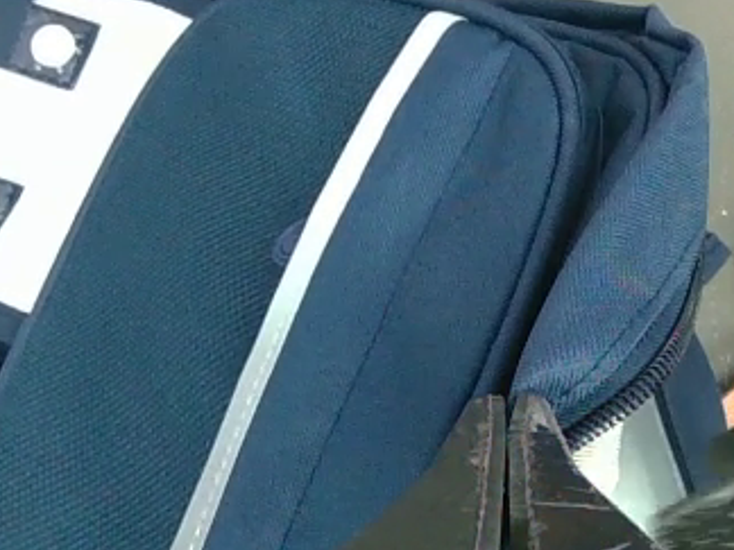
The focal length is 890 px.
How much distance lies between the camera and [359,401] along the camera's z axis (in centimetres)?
20.5

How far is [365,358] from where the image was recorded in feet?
0.681

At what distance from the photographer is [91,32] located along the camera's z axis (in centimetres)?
35.6

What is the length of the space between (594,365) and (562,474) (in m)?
0.053

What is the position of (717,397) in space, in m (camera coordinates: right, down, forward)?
(0.149, 0.052, 0.360)

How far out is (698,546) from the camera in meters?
0.217

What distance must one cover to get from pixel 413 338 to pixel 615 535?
120mm

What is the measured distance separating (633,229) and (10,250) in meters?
0.243

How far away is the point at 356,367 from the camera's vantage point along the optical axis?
208 millimetres

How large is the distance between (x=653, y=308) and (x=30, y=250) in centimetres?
24.4

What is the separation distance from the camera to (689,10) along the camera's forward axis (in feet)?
1.528

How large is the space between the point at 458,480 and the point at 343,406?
0.104m

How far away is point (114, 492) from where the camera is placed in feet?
0.723

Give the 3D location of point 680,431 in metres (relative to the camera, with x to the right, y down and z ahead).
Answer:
(0.125, 0.063, 0.338)

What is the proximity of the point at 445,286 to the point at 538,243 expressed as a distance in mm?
24

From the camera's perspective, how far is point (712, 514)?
0.214 meters

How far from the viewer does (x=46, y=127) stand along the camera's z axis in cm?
34.7

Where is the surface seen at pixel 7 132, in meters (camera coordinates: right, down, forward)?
(-0.130, -0.052, 0.350)
